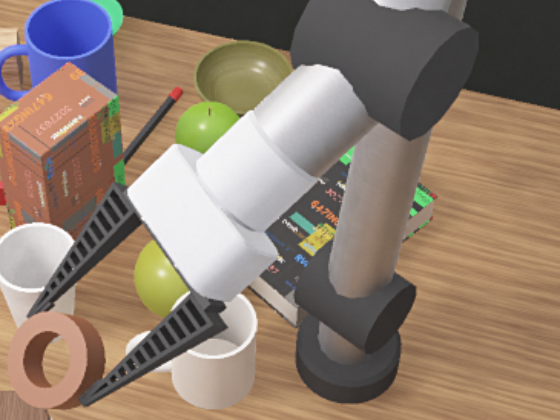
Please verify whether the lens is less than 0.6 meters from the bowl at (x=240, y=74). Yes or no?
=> no
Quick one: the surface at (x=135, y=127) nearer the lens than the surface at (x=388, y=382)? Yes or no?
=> no
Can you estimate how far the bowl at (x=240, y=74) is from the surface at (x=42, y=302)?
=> ~0.65 meters
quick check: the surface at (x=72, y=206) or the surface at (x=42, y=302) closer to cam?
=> the surface at (x=42, y=302)
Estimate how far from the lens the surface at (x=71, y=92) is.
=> ~1.19 meters
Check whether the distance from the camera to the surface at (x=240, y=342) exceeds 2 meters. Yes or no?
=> no
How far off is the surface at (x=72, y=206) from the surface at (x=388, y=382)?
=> ~0.30 meters
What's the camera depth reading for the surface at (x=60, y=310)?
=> ~1.20 meters
